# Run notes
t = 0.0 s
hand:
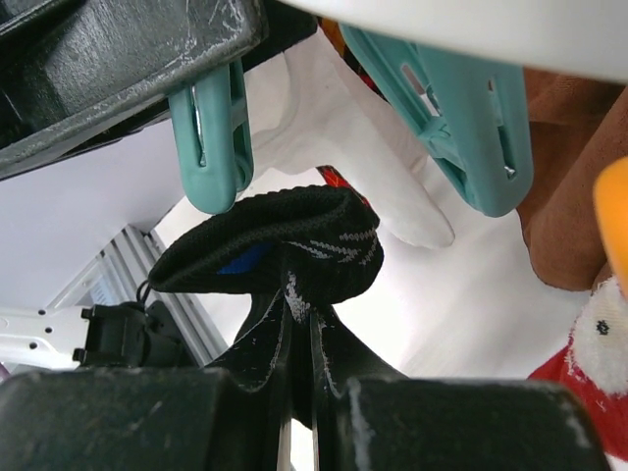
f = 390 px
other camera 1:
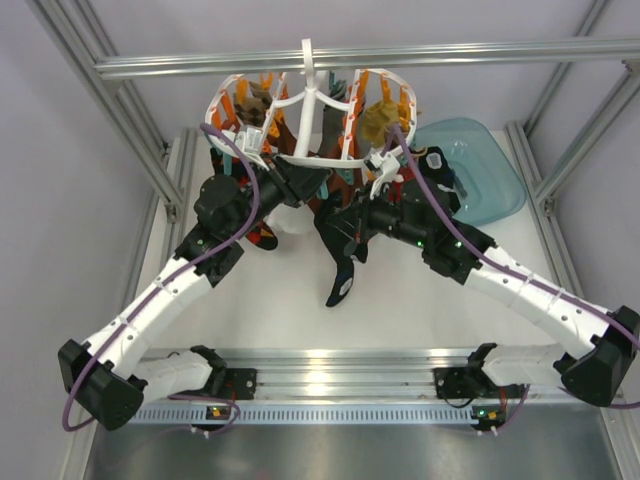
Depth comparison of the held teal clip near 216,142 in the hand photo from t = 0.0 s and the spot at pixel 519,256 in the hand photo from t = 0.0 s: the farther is the spot at pixel 519,256 in the hand photo from t = 0.0 s.
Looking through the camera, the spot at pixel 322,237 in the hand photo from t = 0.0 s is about 4.6 in away.
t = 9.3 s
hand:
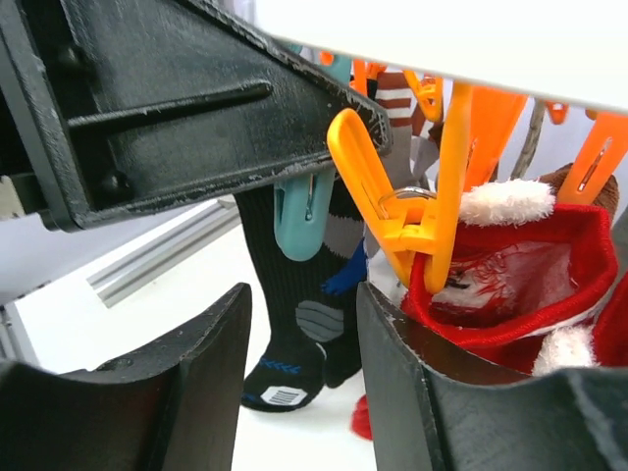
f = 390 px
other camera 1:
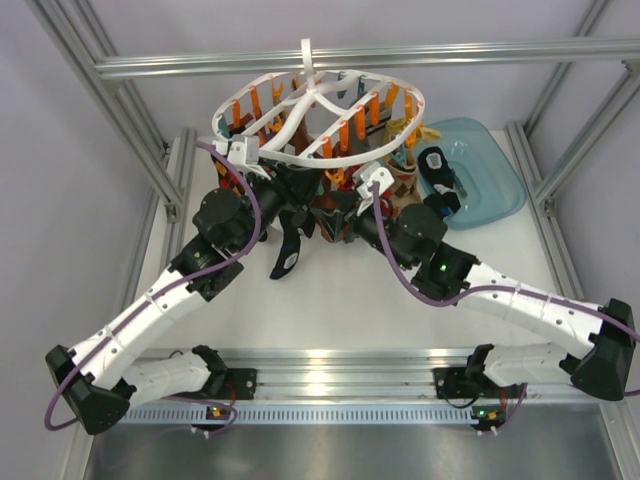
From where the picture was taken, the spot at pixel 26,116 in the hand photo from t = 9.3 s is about 3.3 in away.
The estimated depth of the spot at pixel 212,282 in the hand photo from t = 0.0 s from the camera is 5.0 in.
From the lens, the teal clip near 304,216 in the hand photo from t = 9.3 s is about 4.7 in away.
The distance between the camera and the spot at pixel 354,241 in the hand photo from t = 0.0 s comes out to 4.8 in.
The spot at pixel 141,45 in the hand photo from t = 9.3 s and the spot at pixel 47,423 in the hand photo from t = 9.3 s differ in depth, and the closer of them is the spot at pixel 47,423 in the hand photo from t = 9.3 s.
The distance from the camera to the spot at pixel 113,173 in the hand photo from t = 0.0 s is 26.3 in.
